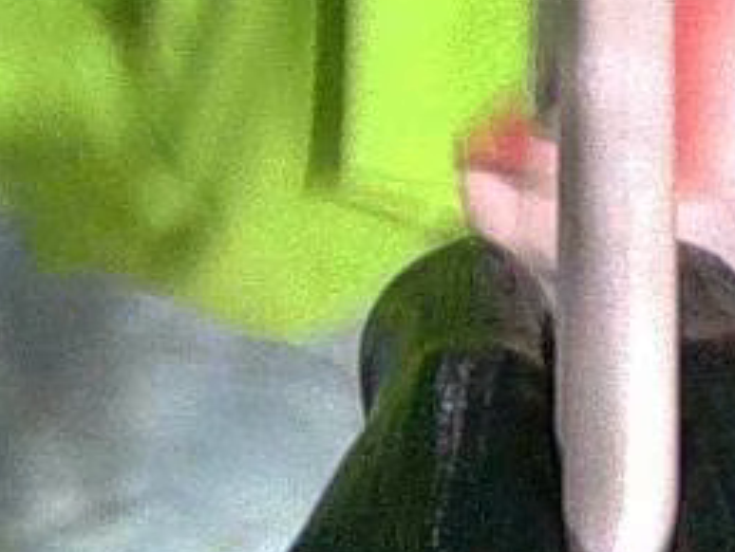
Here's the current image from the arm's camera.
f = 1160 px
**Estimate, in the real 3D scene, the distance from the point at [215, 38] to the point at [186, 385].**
Roughly 0.462 m in a straight line.

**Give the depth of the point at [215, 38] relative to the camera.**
The camera is 0.419 m from the point at [215, 38].

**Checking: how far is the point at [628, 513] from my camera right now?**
Around 0.064 m.

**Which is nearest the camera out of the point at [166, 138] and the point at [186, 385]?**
Pretty sure it's the point at [166, 138].

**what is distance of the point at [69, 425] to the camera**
Close to 0.839 m.

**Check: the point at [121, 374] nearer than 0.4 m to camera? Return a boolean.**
false

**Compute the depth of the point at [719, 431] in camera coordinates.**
About 0.066 m.

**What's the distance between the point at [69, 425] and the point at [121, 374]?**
approx 0.049 m

